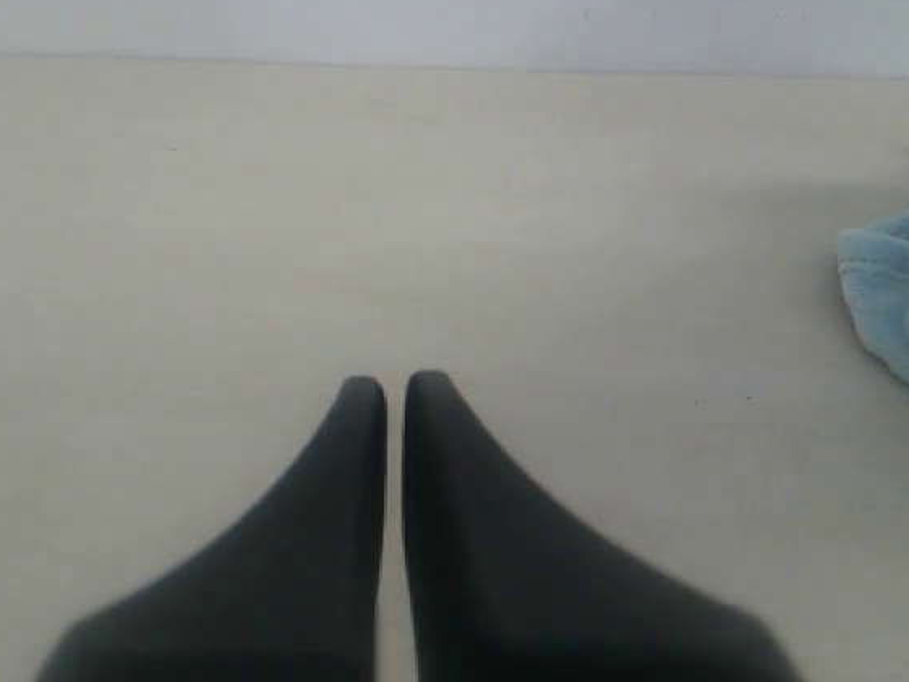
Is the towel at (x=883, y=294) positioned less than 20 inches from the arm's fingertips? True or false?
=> True.
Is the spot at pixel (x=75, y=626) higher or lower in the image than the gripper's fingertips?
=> Lower.
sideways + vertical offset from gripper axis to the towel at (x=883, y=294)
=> 9.3 inches right / 3.2 inches down.
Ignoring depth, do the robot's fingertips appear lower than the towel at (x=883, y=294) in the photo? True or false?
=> True.
